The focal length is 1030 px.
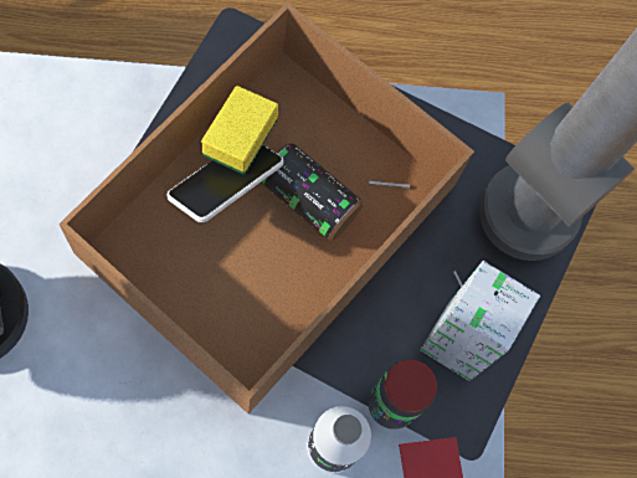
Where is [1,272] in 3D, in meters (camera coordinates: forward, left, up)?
(1.239, 0.388, -0.041)

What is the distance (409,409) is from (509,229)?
1.006 ft

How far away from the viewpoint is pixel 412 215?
3.978 feet

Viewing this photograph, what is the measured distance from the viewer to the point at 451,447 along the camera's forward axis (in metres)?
1.25

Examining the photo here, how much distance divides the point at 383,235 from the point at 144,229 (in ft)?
1.00

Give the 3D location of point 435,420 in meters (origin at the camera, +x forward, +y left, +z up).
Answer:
(1.263, -0.141, -0.219)

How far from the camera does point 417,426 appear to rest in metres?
1.26

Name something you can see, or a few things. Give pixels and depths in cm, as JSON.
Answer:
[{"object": "box", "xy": [479, 322], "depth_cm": 110.4}, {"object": "jar", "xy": [402, 394], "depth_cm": 112.3}, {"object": "bottle", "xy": [339, 440], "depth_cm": 108.0}, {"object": "sponge", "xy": [240, 129], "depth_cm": 123.2}]

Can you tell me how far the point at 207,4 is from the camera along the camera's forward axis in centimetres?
238.0

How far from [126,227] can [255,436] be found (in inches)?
12.19

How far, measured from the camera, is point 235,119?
1.24 m

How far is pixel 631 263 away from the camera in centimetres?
226.5

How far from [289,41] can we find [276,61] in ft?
0.15

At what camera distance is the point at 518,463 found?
2116 millimetres

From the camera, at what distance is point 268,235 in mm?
1314
